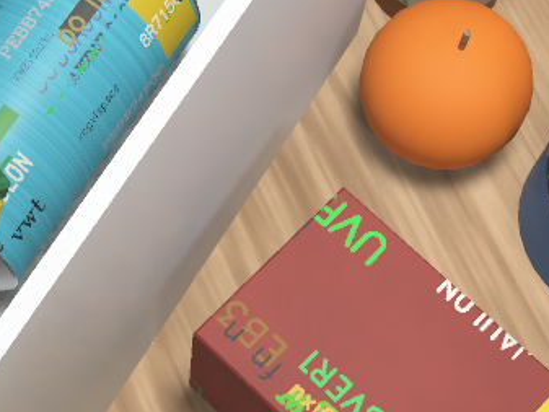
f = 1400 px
Q1. Who's farther from the camera here, the surface at [267, 38] or the can at [61, 70]? Tell me briefly.
A1. The can at [61, 70].

Q2. What's the depth to the box at [403, 411]? Tell me briefly.
A2. Roughly 417 mm from the viewpoint.

Q3. How far back from the lens is the surface at [162, 246]? Tell me briefly.
A3. It's roughly 408 mm from the lens.

Q4. What distance is the surface at [316, 87] from the camera at? Tell me briefly.
A4. The surface at [316, 87] sits about 516 mm away.

Q5. At what distance from the camera does the surface at [509, 36] appear? Tell me briefly.
A5. I'd estimate 482 mm.

Q6. Give me the range from the camera to the surface at [165, 214]. Tell me briefly.
A6. 387 mm, roughly.

Q7. If I'm looking through this camera, how far away is the surface at [163, 67]? Tell me briefly.
A7. Close to 481 mm.

Q8. Distance of the surface at [240, 162] from the lens? Tell me briefly.
A8. About 452 mm.

